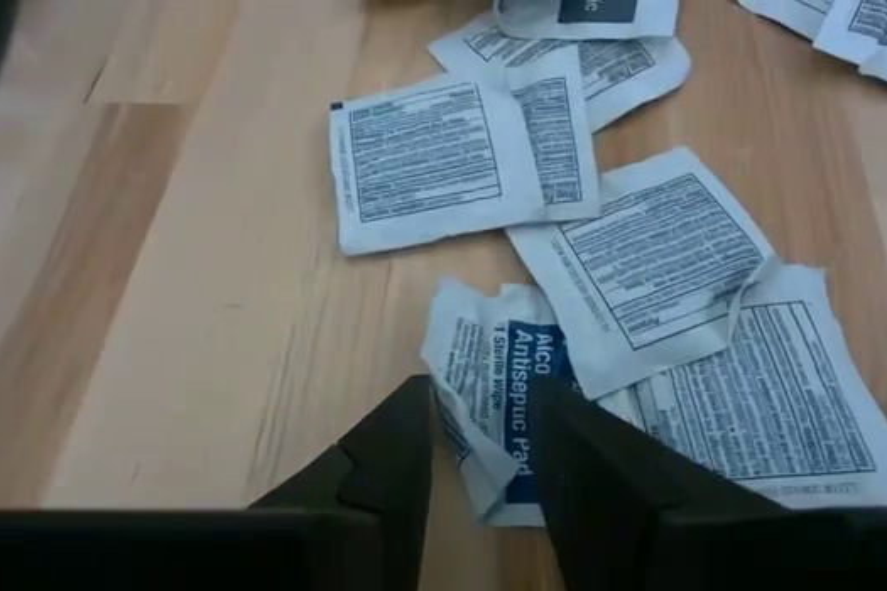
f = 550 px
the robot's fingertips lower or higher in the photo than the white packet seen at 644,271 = Lower.
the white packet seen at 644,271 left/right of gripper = Right.
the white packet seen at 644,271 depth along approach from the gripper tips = 1.8 centimeters.
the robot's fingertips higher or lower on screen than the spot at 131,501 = Higher.
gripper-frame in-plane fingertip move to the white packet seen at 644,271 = Right by 3.6 centimeters, up by 2.2 centimeters.
